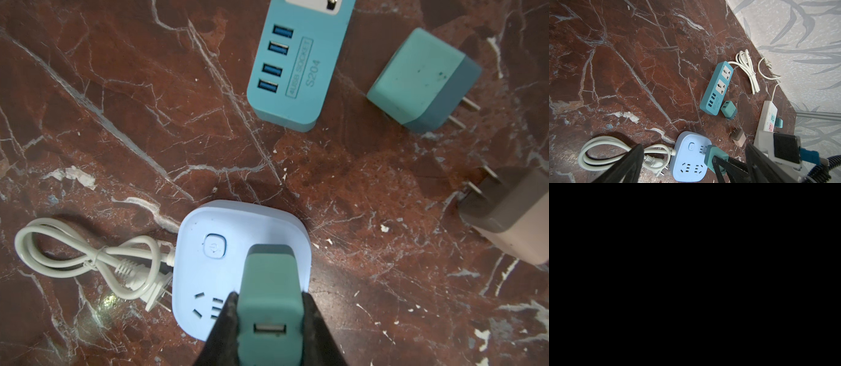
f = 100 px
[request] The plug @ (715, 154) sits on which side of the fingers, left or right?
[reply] From the hand's current position, the plug @ (715, 154) is to the right.
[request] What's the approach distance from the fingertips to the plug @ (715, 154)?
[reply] In the gripper's forward direction, the gap from the tips to the plug @ (715, 154) measures 8.1 cm.
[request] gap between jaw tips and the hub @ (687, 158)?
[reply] The distance from the fingertips to the hub @ (687, 158) is 17.7 cm.
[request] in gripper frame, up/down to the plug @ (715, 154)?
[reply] In the eye-in-hand camera, the up/down gap between the gripper's aim and the plug @ (715, 154) is 13.0 cm down.
